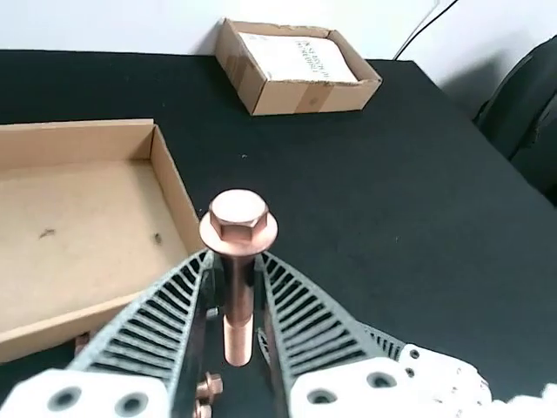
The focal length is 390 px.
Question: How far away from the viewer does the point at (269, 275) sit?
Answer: 11.1 cm

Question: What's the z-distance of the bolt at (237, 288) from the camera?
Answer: 12.3 cm

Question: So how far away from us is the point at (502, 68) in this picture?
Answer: 92.0 cm

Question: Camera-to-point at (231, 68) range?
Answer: 50.5 cm

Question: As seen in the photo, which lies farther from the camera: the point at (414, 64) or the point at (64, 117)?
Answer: The point at (414, 64)

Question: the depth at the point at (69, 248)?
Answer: 29.2 cm

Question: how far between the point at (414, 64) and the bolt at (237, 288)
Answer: 81.2 cm

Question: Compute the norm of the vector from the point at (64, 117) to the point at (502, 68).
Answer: 94.4 cm

